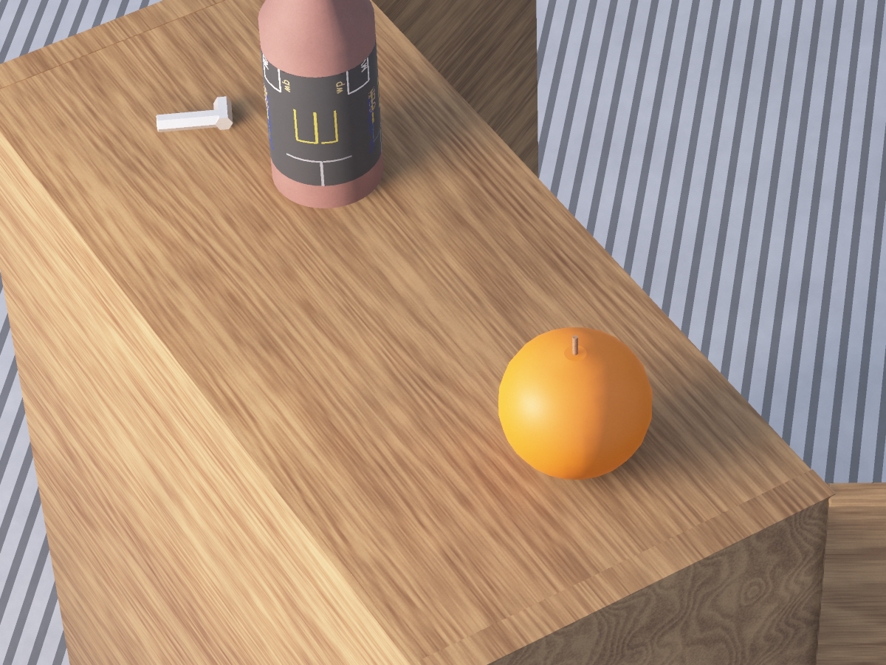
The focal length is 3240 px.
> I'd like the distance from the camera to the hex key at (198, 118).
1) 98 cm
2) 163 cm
2)
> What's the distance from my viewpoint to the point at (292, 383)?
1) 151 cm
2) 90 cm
1)
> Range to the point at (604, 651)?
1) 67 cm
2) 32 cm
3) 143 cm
3)
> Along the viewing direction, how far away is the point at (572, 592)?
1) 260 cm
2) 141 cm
2)
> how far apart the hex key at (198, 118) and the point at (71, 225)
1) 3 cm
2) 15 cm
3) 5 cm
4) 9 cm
4)
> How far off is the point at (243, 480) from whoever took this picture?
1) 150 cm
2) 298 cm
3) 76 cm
1)
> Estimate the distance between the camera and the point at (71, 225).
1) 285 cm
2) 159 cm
2)
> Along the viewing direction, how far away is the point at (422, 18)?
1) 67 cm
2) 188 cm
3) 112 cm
2)
